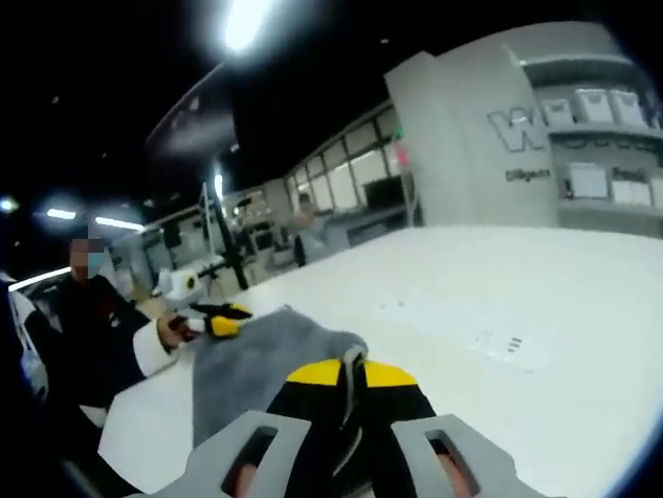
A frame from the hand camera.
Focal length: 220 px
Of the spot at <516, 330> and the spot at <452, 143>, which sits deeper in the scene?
Seen from the camera, of the spot at <516, 330> and the spot at <452, 143> the further one is the spot at <452, 143>.
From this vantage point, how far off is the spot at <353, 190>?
In camera coordinates, the spot at <353, 190> has a depth of 4.70 m.
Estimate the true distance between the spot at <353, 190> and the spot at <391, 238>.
The distance from the spot at <353, 190> to the spot at <391, 238> is 3.99 m.
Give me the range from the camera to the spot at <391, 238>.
From the lens, the spot at <391, 238> is about 0.91 m away.
